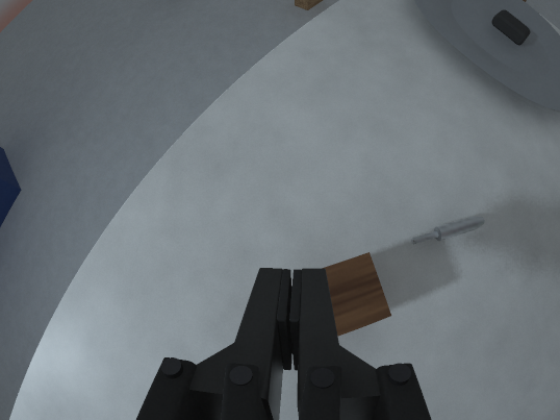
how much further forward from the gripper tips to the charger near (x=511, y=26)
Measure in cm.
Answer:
21.7
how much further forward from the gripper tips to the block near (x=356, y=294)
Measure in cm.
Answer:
3.0
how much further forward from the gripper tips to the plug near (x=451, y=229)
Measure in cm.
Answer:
7.2
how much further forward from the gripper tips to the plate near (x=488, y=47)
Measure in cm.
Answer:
20.5
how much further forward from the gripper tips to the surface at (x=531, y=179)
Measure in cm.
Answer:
10.9
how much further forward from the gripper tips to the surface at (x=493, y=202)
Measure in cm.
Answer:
9.4
